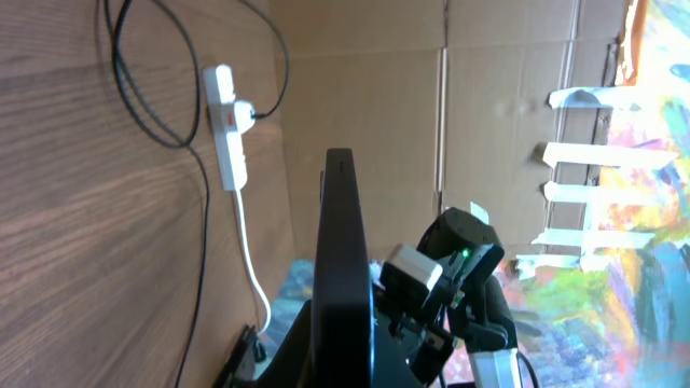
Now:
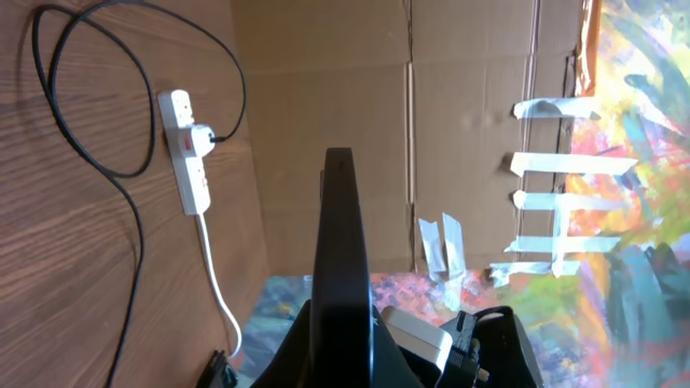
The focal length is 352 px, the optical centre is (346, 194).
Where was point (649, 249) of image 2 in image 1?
[684, 247]
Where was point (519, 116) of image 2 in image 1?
[554, 106]
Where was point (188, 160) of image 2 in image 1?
[229, 135]
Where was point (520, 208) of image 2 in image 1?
[550, 200]
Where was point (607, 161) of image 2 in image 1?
[645, 154]
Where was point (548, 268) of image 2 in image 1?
[576, 263]
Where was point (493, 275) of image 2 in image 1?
[518, 267]
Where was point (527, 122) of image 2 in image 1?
[563, 111]
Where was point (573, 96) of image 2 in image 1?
[613, 85]
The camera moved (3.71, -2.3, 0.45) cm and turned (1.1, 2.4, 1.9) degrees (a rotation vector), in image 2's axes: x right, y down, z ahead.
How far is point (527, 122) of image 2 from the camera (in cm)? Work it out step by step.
In image 1: (563, 111)
Lens distortion: small
With the camera's turn undone = (563, 111) rotated by (-1.1, -2.4, -1.9) degrees = (540, 113)
Parallax in x = 540 − 527 = 13 px
Pixels from centre = 540 − 346 = 194 px
Depth = (focal length × move right − pixels from centre × move ahead) ÷ parallax = (352 × 3.71 − 194 × 0.45) ÷ 13 = (1305.92 − 87.3) ÷ 13 = 1218.62 ÷ 13 = 93.7 cm
